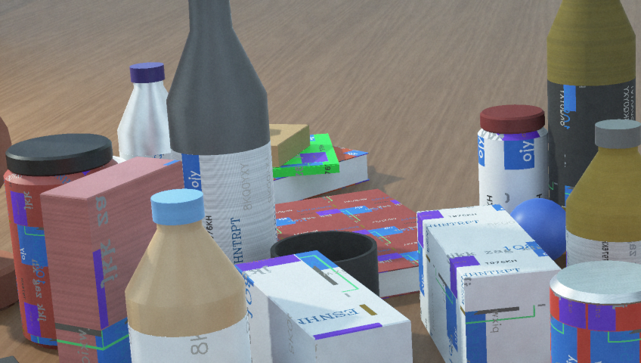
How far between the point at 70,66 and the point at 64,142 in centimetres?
129.1

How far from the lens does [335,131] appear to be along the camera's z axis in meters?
1.71

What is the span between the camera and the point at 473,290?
2.920 feet

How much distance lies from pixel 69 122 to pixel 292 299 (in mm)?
1076

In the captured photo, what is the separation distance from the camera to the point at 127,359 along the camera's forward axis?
2.773 ft

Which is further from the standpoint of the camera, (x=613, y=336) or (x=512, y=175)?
(x=512, y=175)

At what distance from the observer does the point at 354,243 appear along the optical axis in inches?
40.14

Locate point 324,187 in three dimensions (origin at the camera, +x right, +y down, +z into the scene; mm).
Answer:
(4, 6, 1435)

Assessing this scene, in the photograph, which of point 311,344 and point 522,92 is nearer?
point 311,344

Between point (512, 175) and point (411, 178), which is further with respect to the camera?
point (411, 178)

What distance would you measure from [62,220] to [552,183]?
1.750ft

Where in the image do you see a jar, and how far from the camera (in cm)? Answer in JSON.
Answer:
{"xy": [512, 155], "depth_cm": 120.3}

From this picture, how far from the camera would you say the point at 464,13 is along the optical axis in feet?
8.64

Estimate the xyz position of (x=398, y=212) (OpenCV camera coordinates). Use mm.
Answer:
(73, 29, 1268)

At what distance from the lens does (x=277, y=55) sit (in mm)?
2289

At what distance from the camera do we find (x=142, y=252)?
0.85 meters

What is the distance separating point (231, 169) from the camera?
39.37 inches

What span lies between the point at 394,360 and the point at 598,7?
47.0 cm
